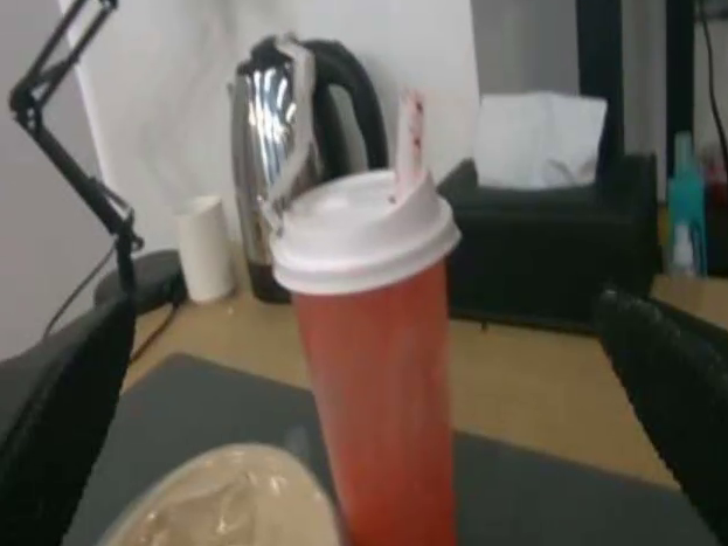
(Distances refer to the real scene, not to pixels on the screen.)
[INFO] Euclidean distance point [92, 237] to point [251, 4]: 24.2 in
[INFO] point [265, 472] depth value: 13.6 in
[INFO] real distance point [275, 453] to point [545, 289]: 11.8 in
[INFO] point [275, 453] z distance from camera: 13.8 in
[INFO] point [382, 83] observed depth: 28.0 in
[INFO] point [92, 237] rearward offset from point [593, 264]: 26.2 in
